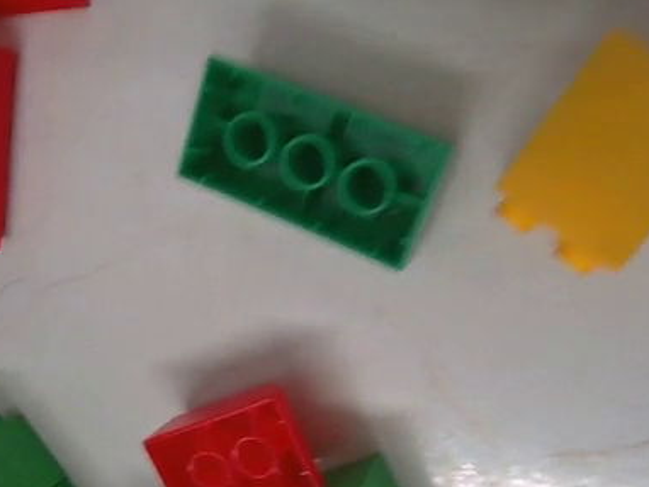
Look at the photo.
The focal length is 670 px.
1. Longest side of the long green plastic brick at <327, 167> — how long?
Around 0.063 m.
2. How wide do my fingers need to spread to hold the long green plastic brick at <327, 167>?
Around 0.031 m.
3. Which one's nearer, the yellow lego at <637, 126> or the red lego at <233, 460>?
The yellow lego.
